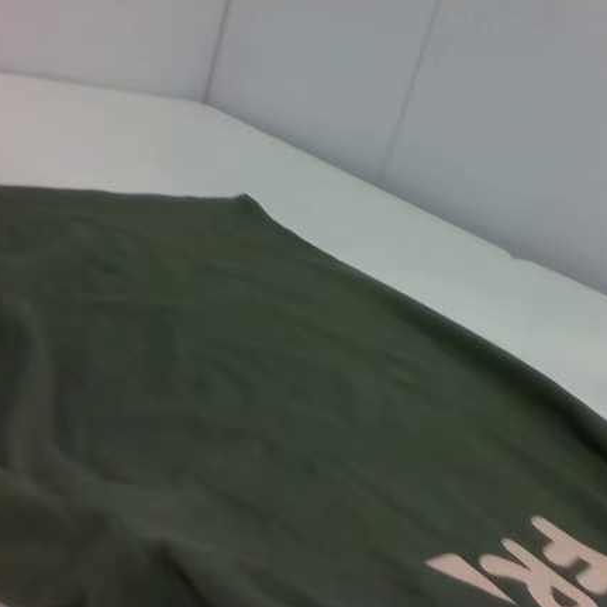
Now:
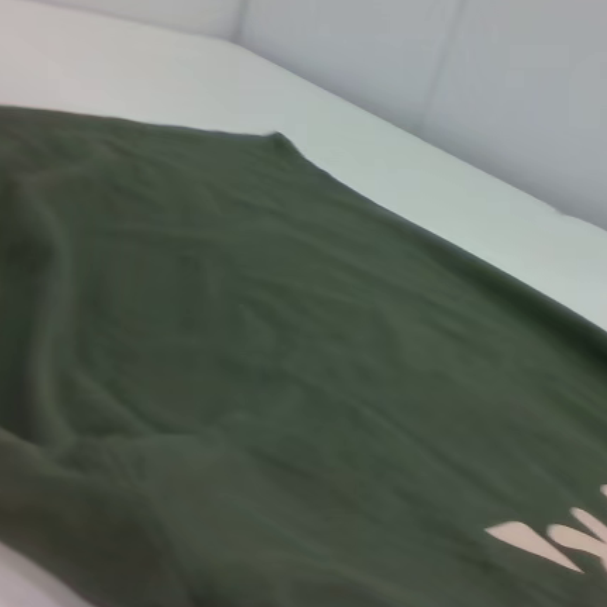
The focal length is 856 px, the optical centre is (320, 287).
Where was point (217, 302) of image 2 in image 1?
[185, 365]
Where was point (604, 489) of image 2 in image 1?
[534, 520]
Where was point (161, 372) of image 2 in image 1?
[134, 434]
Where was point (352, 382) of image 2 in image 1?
[308, 434]
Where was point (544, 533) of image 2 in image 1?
[475, 562]
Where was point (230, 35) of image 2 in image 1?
[200, 96]
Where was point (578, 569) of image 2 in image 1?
[502, 594]
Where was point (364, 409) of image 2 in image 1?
[317, 458]
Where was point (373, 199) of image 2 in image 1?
[334, 254]
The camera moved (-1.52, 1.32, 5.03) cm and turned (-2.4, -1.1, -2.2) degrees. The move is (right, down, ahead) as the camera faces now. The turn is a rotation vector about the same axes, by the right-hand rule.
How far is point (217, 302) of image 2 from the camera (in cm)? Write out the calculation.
Match in image 1: (185, 365)
Lens distortion: small
With the camera's turn undone = (185, 365) rotated by (2.4, 1.1, 2.2) degrees = (200, 324)
Parallax in y = 324 - 302 = 22 px
Pixels from centre = 324 - 287 = 37 px
Depth = (focal length × move down - pixels from centre × move ahead) / parallax = (856 × 1.32 - 37 × 5.03) / 22 = (1129.92 - 186.11) / 22 = 943.81 / 22 = 42.9 cm
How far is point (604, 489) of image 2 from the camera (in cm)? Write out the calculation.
Match in image 1: (534, 520)
Lens distortion: small
With the camera's turn undone = (534, 520) rotated by (2.4, 1.1, 2.2) degrees = (541, 491)
Parallax in x = 541 - 604 = -63 px
Pixels from centre = 541 - 320 = 221 px
Depth = (focal length × move right - pixels from centre × move ahead) / parallax = (856 × (-1.52) - 221 × 5.03) / (-63) = (-1301.12 - 1111.63) / (-63) = -2412.75 / (-63) = 38.3 cm
